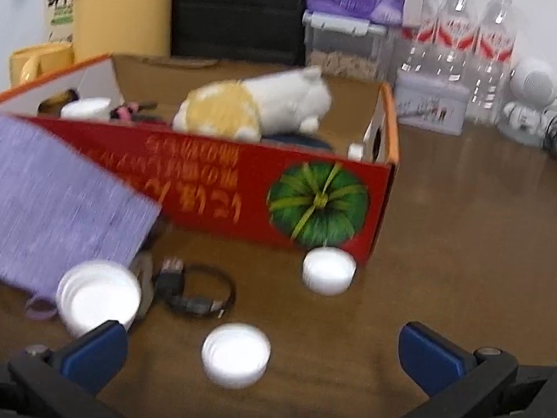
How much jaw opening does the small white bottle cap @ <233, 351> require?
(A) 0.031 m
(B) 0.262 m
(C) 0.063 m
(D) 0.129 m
(A)
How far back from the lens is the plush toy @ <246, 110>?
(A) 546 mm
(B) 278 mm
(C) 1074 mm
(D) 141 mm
(B)
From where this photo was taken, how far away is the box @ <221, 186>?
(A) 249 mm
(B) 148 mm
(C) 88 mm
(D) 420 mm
(A)
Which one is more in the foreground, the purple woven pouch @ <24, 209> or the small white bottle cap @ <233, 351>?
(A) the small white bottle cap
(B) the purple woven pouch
(A)
